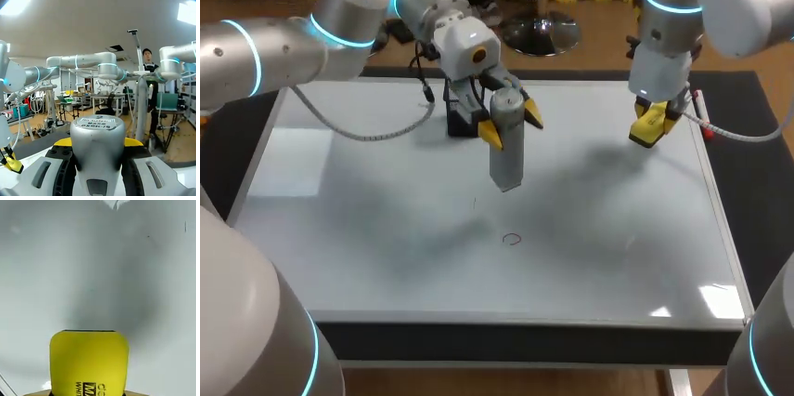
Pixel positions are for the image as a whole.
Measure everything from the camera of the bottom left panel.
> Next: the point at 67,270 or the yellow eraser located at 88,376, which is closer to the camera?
yellow eraser located at 88,376
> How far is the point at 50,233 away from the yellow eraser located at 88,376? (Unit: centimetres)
17.7
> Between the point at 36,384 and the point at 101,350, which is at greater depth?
point at 36,384
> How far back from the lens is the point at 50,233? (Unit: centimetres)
19.6
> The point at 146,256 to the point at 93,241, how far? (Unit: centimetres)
6.8
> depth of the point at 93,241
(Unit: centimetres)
19.6
